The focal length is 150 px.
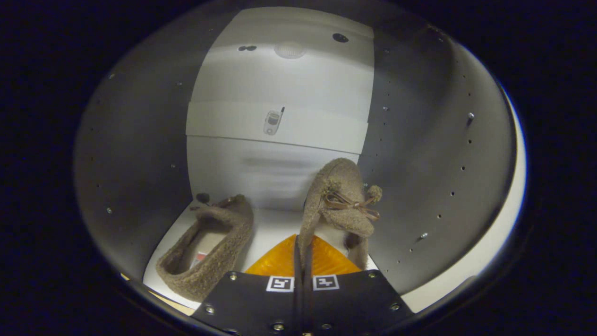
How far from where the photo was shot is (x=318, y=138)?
0.963 ft

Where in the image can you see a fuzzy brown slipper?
(210,248)

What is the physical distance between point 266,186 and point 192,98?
273mm

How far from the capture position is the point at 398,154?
0.648ft

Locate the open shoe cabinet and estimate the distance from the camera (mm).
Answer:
[280,121], 277 mm

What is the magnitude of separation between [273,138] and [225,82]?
0.170 metres

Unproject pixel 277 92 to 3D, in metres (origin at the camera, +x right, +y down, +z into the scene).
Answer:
(-0.040, -0.163, 0.258)

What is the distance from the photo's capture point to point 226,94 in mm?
247

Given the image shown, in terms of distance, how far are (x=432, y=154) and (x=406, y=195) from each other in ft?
0.244

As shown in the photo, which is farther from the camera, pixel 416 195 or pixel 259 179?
pixel 259 179

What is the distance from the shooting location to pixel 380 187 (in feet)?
0.758

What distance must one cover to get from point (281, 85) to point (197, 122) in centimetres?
18.4

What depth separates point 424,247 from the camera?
0.112m

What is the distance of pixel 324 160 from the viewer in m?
0.311

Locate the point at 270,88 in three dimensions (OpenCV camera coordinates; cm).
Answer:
(-5.4, -17.4, 25.4)

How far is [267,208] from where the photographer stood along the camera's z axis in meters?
0.334

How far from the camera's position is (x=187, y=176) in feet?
0.921

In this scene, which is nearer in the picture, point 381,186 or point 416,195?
point 416,195
